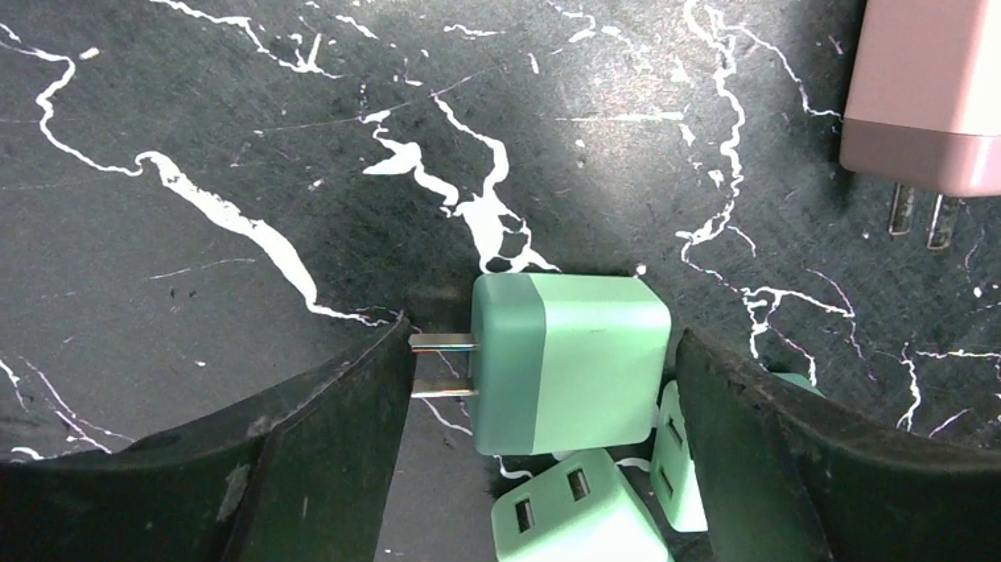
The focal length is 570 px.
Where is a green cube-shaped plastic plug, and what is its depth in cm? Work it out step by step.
Pixel: (573, 524)
Endpoints: (491, 513), (649, 513)
Span in pixels = 649 - 491 = 158 px
Actual span: about 4.6 cm
Distance from the camera = focal length * actual span / span in pixels = 570 * 4.6 / 158 = 16.6 cm
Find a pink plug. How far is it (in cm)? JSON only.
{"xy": [973, 40], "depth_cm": 11.3}
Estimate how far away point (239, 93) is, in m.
0.122
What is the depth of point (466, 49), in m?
0.128
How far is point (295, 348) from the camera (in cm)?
14.6
